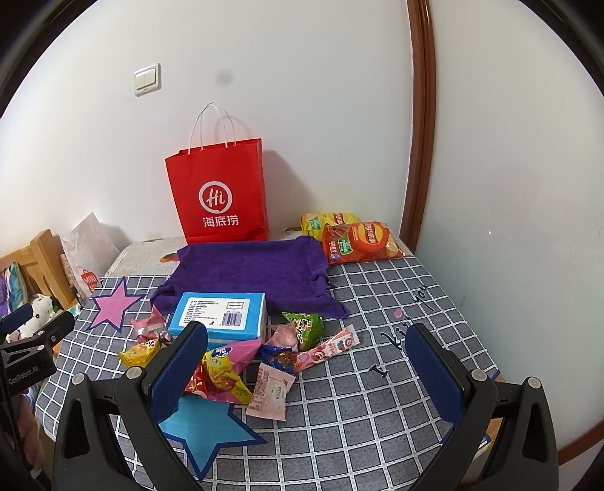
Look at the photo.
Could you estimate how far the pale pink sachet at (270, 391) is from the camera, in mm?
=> 272
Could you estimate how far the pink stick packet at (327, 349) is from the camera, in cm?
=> 32.8
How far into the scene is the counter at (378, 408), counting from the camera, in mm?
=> 263
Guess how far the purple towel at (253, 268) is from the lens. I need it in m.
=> 0.530
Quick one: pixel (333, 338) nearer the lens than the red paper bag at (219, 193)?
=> Yes.
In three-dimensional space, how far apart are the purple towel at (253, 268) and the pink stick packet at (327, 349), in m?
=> 0.278
